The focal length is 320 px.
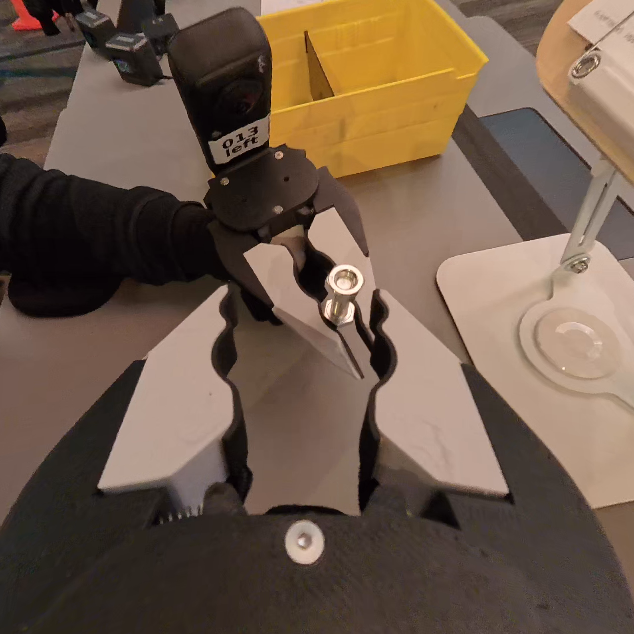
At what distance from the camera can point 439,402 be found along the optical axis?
8.0cm

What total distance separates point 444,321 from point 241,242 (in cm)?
20.5

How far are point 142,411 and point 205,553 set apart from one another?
1.50 inches

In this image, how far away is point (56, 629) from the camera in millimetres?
39

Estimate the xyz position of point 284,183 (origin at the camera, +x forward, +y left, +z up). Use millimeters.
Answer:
(208, 22, 86)

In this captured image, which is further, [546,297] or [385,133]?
[385,133]

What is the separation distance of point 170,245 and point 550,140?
1.533ft

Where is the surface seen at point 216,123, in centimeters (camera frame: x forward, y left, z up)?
(16.5, 5.2, 10.0)

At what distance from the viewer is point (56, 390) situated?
0.298 m

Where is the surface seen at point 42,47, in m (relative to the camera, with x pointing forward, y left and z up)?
(2.333, 2.043, 2.000)

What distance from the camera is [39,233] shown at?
29.8 cm

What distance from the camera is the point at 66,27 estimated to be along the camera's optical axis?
8.023 feet

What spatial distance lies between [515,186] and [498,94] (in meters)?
0.184

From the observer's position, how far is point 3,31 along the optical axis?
252.2cm

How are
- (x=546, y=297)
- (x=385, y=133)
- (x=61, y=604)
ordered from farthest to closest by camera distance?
(x=385, y=133) → (x=546, y=297) → (x=61, y=604)

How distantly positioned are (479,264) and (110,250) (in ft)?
1.189

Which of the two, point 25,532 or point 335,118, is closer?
point 25,532

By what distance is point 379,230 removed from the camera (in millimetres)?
366

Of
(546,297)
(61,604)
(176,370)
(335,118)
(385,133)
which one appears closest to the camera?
(61,604)

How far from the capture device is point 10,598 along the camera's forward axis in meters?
0.044

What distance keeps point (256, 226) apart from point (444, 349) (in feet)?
0.469

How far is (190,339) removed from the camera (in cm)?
9.7
